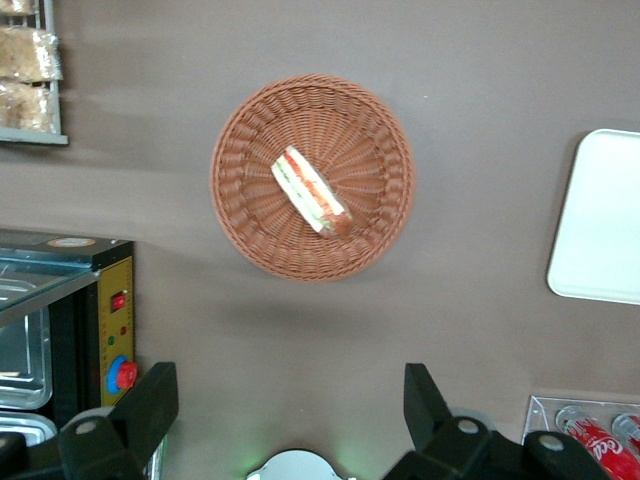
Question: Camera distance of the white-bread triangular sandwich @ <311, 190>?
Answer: roughly 51.9 cm

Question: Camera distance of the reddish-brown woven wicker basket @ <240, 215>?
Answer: roughly 59.5 cm

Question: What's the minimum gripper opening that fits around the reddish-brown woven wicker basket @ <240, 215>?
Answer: roughly 29.2 cm

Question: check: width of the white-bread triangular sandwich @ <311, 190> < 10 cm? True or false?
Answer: true

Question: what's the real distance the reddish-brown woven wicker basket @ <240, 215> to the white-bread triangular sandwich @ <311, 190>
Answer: roughly 13.8 cm

